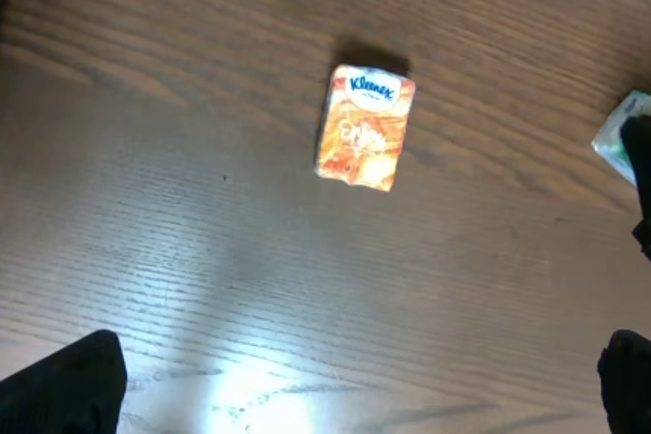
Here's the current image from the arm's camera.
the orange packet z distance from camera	12.2 inches
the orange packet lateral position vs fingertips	0.4 inches right
